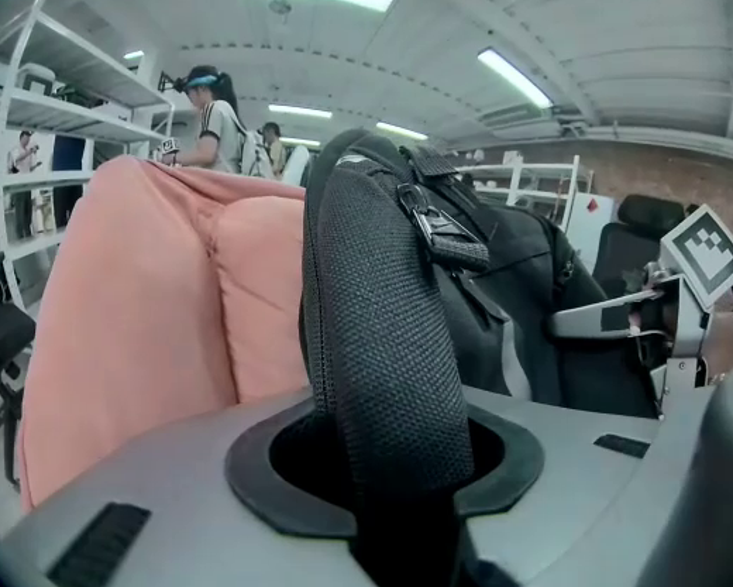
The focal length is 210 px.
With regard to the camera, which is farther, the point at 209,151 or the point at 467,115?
the point at 467,115

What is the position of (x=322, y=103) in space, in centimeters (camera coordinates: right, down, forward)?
(-101.9, -404.8, 356.2)

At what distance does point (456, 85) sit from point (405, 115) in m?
1.65

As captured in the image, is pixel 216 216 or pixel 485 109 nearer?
pixel 216 216

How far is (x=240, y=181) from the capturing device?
19.9 cm

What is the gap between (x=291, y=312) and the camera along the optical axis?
171mm

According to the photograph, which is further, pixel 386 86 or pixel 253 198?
pixel 386 86

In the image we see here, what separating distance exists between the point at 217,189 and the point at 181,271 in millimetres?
103

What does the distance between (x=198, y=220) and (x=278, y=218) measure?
80 mm

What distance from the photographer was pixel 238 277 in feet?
0.56

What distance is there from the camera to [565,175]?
214.7 cm

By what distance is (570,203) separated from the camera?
6.556ft

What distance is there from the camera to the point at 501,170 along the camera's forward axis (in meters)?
3.02

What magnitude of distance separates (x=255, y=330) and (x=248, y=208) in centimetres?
12.0

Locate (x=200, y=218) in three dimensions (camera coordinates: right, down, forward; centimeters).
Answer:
(-16.1, -7.0, 17.1)

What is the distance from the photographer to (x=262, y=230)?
182mm

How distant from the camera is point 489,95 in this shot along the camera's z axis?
7.334 ft

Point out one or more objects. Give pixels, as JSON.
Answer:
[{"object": "pink backrest", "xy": [136, 313]}]
